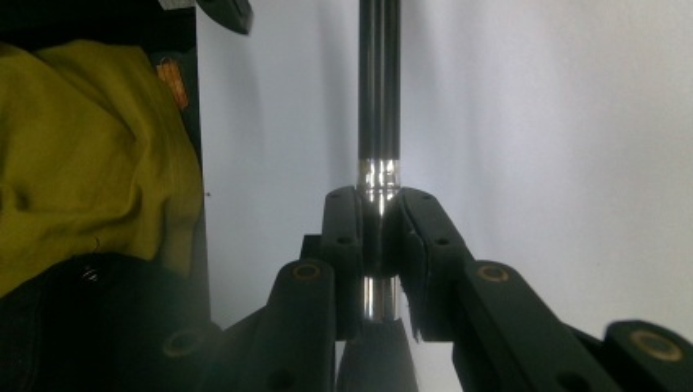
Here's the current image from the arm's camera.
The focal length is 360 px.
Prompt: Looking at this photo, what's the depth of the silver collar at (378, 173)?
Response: About 0.091m.

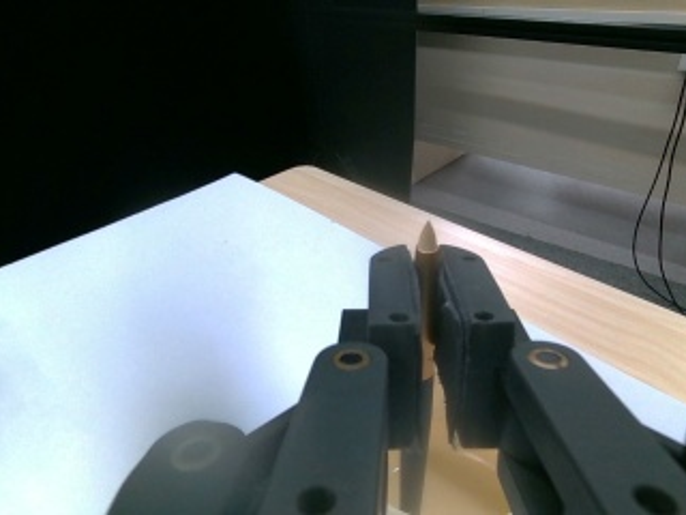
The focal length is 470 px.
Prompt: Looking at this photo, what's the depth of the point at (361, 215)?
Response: About 0.512m.

